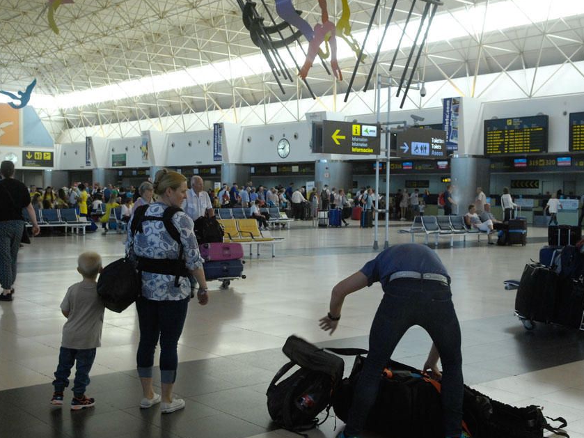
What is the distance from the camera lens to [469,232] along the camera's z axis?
19911mm

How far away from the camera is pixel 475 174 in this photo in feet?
99.0

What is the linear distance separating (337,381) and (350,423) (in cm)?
39

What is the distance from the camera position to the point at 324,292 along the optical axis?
10.3 meters

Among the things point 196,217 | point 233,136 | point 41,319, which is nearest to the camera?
point 41,319

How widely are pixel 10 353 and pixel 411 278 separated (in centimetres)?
407

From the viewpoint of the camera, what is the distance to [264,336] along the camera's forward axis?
717 cm

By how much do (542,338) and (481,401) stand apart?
3416 millimetres

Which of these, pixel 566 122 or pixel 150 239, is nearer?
pixel 150 239

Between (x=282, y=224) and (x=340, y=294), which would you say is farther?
(x=282, y=224)

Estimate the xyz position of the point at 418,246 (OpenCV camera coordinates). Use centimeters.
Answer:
(75, 17, 407)

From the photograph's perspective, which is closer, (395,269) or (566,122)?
(395,269)

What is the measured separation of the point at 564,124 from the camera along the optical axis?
2728 centimetres

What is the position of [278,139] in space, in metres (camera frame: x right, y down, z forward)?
(-0.73, -4.41, 38.15)

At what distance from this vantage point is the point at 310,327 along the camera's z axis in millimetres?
7655

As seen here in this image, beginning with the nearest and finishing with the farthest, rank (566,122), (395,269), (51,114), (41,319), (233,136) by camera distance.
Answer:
(395,269) → (41,319) → (566,122) → (233,136) → (51,114)

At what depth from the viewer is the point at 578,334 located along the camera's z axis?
24.4 ft

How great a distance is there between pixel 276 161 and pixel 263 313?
3020 centimetres

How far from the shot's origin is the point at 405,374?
4429 mm

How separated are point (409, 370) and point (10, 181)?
20.9ft

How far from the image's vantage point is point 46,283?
10886mm

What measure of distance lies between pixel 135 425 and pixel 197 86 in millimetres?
41118

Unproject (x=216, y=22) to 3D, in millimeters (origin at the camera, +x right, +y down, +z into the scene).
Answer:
(-4019, -10499, 36700)
